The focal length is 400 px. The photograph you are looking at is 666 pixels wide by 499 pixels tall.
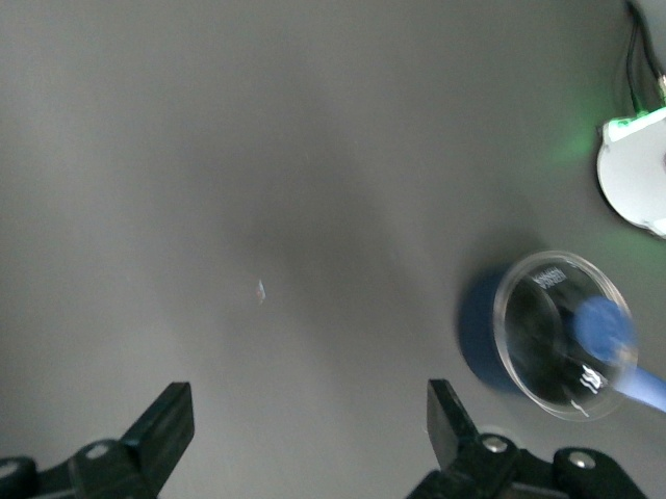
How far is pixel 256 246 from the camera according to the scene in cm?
44.2

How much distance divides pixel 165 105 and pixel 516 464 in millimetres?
470

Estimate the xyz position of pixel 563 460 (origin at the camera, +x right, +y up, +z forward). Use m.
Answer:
(0.055, -0.050, 0.096)

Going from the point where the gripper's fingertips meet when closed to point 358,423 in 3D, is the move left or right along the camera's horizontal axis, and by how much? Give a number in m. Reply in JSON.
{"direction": "right", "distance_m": 0.034}

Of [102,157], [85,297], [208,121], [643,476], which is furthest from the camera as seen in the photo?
[643,476]

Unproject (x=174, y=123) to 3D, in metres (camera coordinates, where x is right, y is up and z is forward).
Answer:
(-0.179, 0.145, 0.443)

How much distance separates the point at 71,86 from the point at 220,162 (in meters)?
0.170

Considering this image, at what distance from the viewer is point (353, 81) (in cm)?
51.1

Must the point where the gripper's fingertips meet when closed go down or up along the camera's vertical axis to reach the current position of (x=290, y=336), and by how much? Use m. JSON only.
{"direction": "down", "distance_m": 0.027}

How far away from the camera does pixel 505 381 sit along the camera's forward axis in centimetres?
42.4

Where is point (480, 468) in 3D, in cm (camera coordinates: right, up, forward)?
(3.4, -5.1, 9.5)

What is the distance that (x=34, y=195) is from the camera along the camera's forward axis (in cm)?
39.5

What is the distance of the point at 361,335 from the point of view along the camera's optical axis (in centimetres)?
45.5

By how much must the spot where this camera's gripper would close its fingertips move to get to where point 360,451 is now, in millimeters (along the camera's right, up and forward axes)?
(36, -151, 267)

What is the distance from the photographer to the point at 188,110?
45.0cm

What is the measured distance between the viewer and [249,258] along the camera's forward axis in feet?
1.438

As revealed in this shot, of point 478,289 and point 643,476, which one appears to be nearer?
point 478,289

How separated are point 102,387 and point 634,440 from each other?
638mm

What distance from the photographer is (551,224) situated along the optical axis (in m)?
0.550

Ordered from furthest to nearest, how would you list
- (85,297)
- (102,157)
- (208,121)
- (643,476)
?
(643,476) > (208,121) > (102,157) > (85,297)

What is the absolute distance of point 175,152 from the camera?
0.438 meters

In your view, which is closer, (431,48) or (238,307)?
(238,307)

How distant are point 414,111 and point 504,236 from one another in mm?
201

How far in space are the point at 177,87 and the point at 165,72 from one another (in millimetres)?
22

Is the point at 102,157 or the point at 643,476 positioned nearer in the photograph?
the point at 102,157

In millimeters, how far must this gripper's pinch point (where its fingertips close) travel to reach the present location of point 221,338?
275

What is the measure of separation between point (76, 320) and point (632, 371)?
0.572 metres
